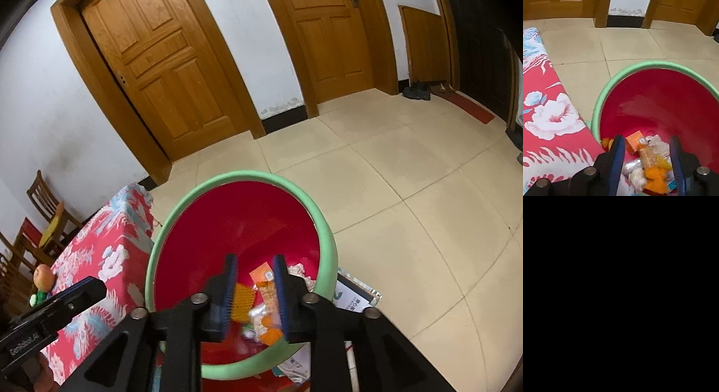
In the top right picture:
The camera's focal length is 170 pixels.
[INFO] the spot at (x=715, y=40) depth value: 171.2 centimeters
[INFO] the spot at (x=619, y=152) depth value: 10.4 centimeters
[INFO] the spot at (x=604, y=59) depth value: 112.3 centimeters
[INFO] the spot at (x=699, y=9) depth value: 168.1 centimeters
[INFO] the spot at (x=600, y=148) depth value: 16.4 centimeters
